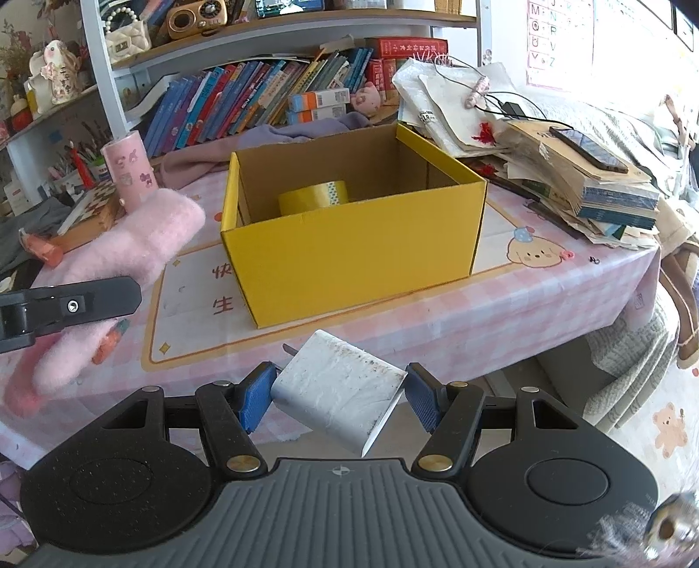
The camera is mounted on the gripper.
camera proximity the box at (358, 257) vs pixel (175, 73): the box at (358, 257)
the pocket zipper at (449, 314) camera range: no pocket zipper visible
